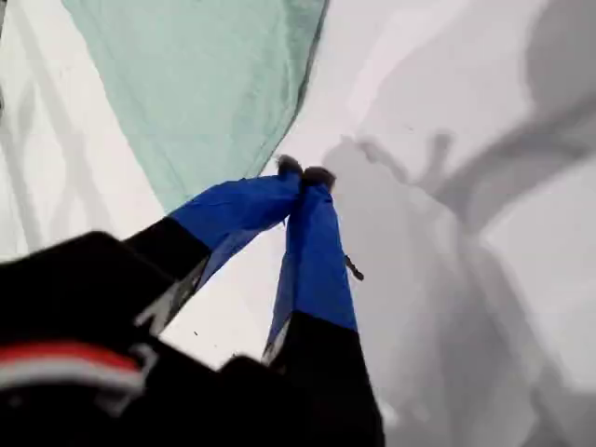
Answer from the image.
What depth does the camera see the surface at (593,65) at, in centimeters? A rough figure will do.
13 cm
